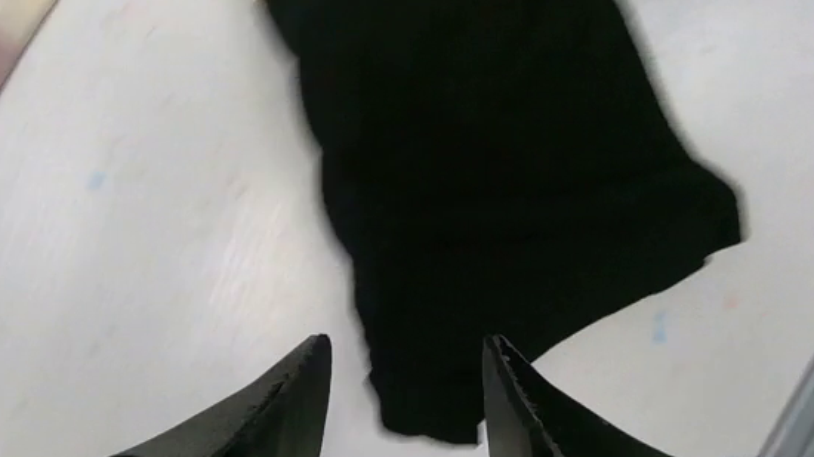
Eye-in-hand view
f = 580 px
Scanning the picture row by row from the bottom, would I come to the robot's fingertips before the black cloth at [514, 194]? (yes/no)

Yes.

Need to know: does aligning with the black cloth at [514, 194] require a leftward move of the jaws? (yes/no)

no

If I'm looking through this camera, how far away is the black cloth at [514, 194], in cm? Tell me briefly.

Close to 25.3 cm.

